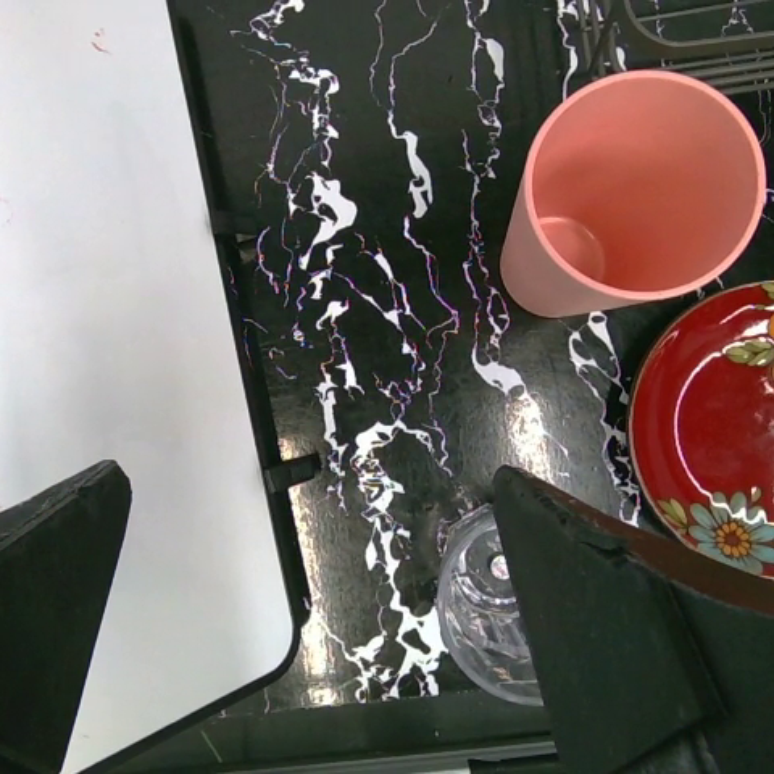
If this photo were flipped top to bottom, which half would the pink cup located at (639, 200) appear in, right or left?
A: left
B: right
B: right
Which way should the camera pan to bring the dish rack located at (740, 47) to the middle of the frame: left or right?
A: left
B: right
B: right
